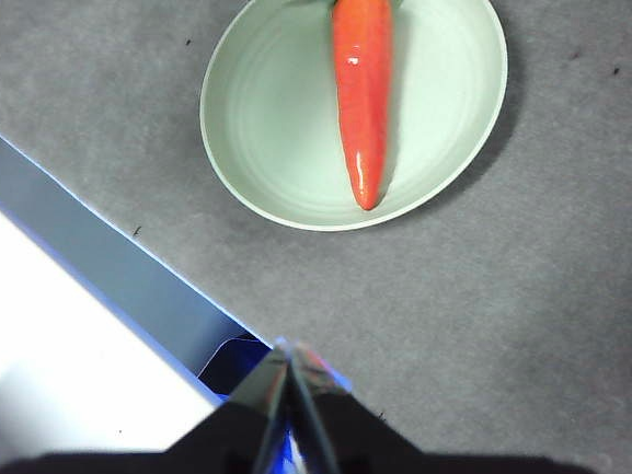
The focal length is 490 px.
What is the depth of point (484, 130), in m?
0.286
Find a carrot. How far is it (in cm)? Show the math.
Pixel: (363, 43)
Edges: (339, 105), (387, 105)
Span in the image = 387 - 339 = 48 px
Actual span ≈ 3.0 cm
Depth = focal length · actual span / span in the image = 490 · 3.0 / 48 = 30.6 cm
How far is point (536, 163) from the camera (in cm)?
29.5
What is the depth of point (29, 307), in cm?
39.0
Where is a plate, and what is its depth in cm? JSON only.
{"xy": [271, 131], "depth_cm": 35.6}
